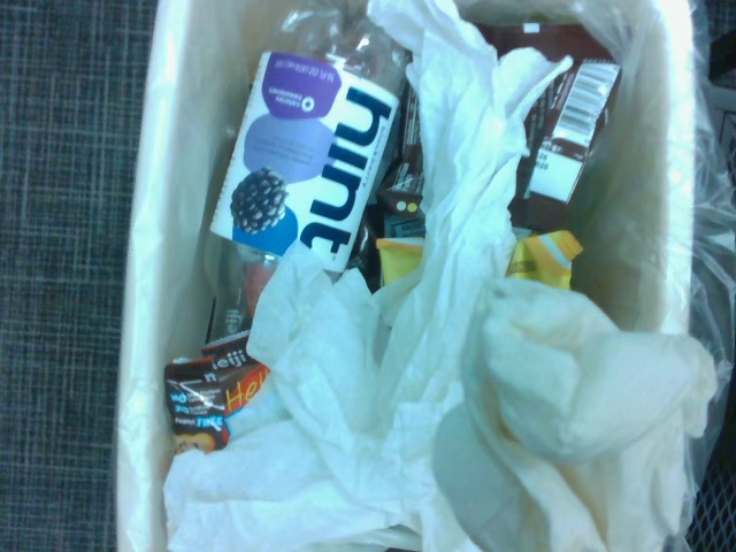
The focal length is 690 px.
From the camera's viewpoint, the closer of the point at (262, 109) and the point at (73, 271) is the point at (262, 109).
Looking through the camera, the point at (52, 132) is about 66.9 centimeters away.
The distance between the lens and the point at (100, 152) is 67.3 centimeters.
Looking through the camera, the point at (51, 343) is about 67.3 centimeters away.
